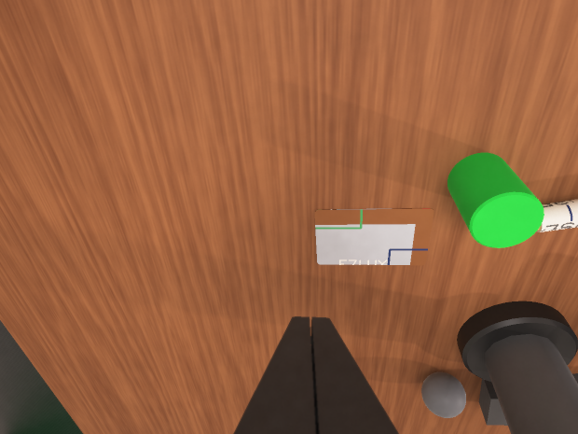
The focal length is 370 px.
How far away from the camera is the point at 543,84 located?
0.690 feet

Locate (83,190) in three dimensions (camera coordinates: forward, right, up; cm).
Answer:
(28.7, -16.1, 2.1)

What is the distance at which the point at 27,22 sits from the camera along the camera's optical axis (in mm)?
220

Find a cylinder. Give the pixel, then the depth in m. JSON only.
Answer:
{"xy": [494, 201], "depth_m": 0.197}

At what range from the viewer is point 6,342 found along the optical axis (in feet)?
5.76

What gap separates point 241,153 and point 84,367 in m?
0.35

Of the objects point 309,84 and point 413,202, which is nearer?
point 309,84

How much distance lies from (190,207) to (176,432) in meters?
0.38

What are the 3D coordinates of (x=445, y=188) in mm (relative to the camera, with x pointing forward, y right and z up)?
(254, 108, 20)

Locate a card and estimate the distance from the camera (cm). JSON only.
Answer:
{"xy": [373, 236], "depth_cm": 28.2}

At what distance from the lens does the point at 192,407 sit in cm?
45.8

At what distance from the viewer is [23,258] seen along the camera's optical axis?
1.105 ft

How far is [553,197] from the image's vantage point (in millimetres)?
249

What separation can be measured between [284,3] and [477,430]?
1.562 ft

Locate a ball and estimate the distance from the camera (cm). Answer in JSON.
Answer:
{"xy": [444, 395], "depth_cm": 33.8}

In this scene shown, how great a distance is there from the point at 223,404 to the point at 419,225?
0.33 metres

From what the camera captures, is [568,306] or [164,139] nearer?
[164,139]

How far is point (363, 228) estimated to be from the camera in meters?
0.28

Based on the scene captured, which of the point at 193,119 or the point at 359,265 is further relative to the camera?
the point at 359,265

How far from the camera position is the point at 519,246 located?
27.5 cm
